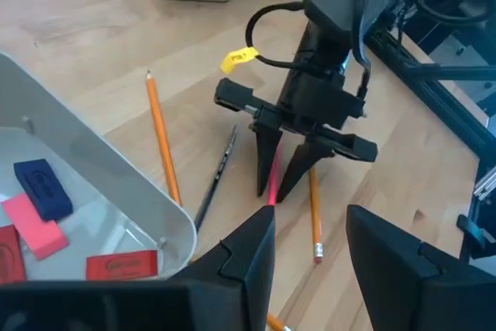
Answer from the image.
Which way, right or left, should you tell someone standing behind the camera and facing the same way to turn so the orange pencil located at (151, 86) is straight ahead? Left
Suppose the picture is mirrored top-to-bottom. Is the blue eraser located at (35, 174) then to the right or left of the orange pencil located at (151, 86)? Left
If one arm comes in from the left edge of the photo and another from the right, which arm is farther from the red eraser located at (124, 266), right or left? Right
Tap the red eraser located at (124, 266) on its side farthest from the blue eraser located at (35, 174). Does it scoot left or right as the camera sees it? Left
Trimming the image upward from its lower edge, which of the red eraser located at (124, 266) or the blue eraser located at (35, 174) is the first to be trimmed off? The red eraser
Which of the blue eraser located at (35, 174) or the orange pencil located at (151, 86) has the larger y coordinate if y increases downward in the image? The blue eraser
